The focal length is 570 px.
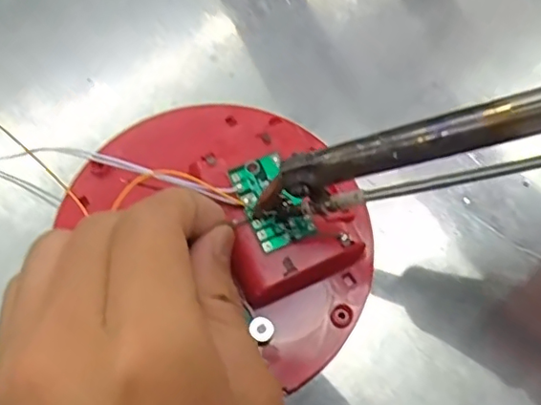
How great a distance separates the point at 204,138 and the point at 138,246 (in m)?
0.098

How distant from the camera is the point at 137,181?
0.208m

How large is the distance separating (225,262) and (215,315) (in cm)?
2.1

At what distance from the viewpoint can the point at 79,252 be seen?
16.3 cm

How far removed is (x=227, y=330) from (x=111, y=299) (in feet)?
0.145

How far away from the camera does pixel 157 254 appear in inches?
5.82

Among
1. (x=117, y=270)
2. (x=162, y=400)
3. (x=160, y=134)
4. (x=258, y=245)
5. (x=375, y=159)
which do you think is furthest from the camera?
(x=160, y=134)

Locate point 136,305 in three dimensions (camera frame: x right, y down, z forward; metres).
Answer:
(-0.032, 0.025, 0.136)

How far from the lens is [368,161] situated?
0.170 metres

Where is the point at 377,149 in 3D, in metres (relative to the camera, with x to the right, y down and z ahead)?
(0.031, -0.016, 0.168)

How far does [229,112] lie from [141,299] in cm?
12.9

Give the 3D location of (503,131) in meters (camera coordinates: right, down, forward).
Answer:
(0.064, -0.020, 0.157)

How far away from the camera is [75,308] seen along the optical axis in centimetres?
14.4

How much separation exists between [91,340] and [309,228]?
0.310ft

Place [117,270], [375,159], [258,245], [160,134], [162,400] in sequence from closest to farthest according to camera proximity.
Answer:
[162,400]
[117,270]
[375,159]
[258,245]
[160,134]

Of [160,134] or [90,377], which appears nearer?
[90,377]

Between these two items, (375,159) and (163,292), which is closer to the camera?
(163,292)

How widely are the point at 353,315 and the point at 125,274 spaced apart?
9.8 centimetres

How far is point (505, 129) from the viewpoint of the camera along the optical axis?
15.6cm

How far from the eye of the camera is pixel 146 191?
208 millimetres

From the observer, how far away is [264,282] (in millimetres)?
201

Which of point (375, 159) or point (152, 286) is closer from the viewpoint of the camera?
point (152, 286)

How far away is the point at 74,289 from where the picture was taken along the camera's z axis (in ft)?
0.491
